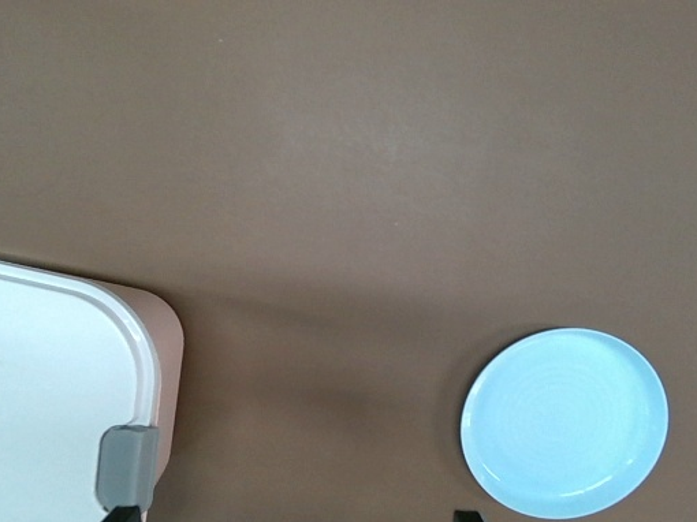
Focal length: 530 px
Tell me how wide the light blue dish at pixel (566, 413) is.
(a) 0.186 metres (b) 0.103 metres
(a)
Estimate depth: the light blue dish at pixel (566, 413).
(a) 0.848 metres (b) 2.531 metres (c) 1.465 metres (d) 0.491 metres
(d)
